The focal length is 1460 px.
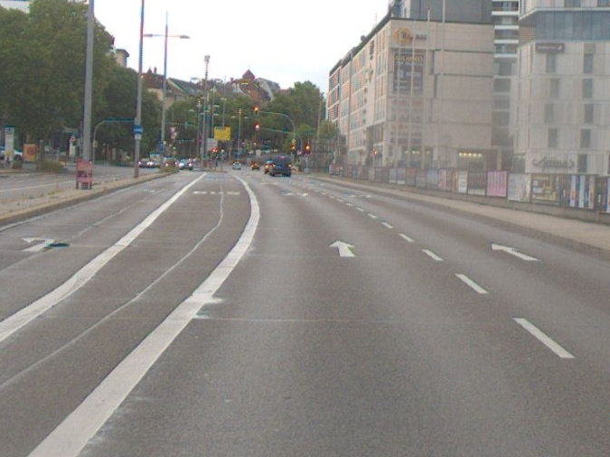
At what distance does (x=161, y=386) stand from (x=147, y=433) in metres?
1.65

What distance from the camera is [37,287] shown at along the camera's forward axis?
1865cm

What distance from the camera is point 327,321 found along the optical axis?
14879 millimetres

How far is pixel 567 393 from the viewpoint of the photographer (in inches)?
406

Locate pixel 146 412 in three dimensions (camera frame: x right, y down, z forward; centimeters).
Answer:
(-99, 110, 935)

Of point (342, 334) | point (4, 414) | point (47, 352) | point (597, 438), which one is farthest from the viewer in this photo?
point (342, 334)

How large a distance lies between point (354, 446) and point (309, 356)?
3.86m

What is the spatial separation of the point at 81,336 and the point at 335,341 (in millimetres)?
2356

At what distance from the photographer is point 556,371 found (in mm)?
11478

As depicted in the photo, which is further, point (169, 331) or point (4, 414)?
point (169, 331)

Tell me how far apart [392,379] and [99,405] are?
2347 millimetres

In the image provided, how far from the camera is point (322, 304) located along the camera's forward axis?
662 inches

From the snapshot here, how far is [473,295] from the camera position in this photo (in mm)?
18363

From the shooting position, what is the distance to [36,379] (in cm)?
1080

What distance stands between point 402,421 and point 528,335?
5.00 metres

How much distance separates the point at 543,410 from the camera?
380 inches

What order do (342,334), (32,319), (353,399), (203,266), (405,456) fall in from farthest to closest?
(203,266) > (32,319) > (342,334) > (353,399) > (405,456)

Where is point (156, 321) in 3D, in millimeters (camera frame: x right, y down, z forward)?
(-1470, 881, 14694)

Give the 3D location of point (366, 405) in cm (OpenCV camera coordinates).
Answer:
(41, 111, 970)

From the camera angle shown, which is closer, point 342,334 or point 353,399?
point 353,399

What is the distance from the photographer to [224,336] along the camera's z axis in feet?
44.3

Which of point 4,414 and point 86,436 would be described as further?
point 4,414

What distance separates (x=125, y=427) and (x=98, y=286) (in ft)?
33.6
